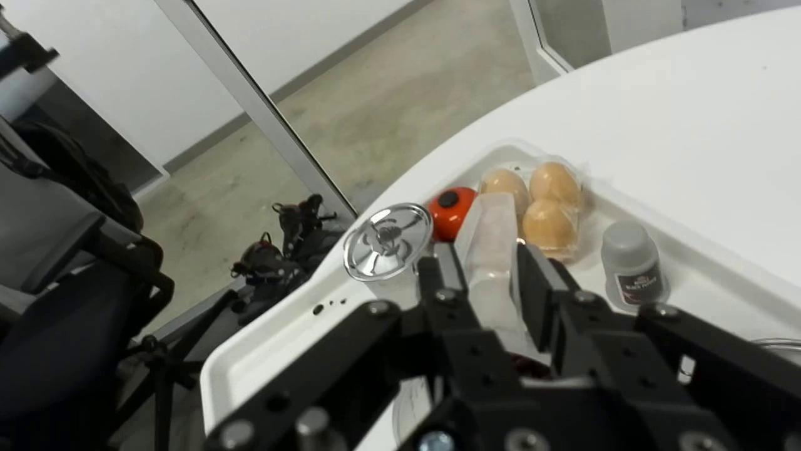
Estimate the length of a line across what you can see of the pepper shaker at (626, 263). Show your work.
Actual size ≈ 3.9 cm
Opposite edges: (604, 269), (658, 256)
Size in the image = √((658 − 604)² + (269 − 256)²) = 56 px
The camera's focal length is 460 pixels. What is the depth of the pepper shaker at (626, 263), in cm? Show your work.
Distance = focal length × actual size ÷ size in the image = 460 × 3.9 ÷ 56 = 32.0 cm
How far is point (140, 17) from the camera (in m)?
2.58
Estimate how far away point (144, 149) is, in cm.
300.9
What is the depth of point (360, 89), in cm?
260.4
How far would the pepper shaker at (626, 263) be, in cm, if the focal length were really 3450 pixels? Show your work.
Distance = focal length × actual size ÷ size in the image = 3450 × 3.9 ÷ 56 = 240.3 cm
